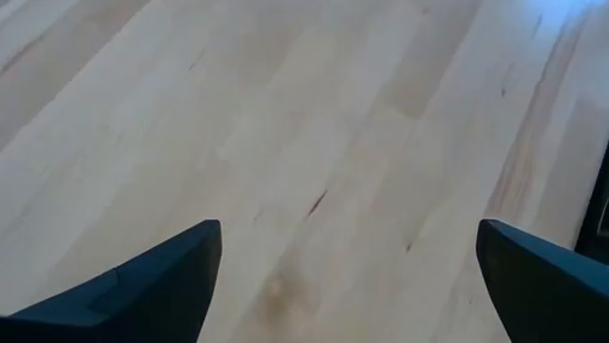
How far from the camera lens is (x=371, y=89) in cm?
38.1

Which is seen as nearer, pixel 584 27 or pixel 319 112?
pixel 319 112

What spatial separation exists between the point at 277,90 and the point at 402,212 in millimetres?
159

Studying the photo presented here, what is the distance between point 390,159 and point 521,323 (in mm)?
281

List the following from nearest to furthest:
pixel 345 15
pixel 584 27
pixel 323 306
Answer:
pixel 323 306 → pixel 345 15 → pixel 584 27

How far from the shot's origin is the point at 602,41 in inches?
17.56

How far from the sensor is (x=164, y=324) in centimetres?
7.6

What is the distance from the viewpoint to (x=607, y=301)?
6.3cm

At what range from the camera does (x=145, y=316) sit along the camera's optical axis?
69mm

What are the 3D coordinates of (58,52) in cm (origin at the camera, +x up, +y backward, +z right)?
(10.4, -34.3, -21.6)

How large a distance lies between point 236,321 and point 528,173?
305mm

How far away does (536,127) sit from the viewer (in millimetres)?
397

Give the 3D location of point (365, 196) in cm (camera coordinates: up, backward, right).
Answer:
(-2.2, -34.8, 5.4)

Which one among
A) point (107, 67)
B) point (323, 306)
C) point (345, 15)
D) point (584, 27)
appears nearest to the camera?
point (323, 306)

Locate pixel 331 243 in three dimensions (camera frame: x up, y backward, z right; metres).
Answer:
(-0.060, -0.332, 0.023)

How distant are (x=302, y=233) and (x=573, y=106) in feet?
1.067

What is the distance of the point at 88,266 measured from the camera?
299 mm

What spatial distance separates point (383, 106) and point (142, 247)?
9.72 inches

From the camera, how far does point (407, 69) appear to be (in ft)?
1.289

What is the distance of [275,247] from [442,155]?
18.0cm

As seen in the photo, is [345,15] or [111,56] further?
[345,15]

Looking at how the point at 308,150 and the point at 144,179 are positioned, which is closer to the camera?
the point at 144,179

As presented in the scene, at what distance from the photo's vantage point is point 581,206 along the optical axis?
379mm
